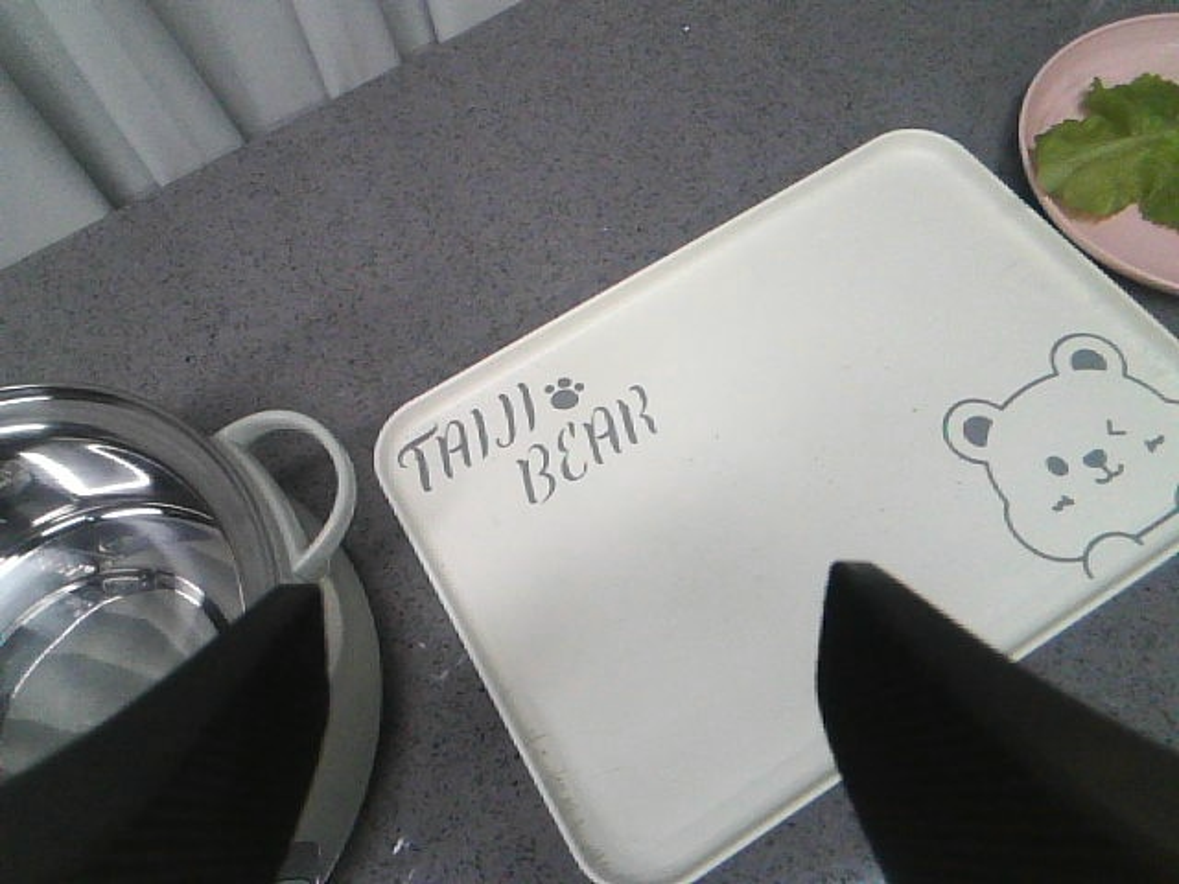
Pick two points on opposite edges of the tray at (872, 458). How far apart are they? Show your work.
True size ≈ 37.7 cm
Opposite edges: (483, 679), (1139, 308)
Apparent size = sqrt((1139 - 483)^2 + (679 - 308)^2) = 754 px
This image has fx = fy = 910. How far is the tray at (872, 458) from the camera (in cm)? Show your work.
Distance from the camera = focal length * true size / apparent size = 910 * 37.7 / 754 = 45.5 cm
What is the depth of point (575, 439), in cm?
48.2
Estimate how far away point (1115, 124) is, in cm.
51.6
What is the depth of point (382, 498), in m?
0.484
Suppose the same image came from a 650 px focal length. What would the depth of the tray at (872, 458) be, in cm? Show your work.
Distance from the camera = focal length * true size / apparent size = 650 * 37.7 / 754 = 32.5 cm
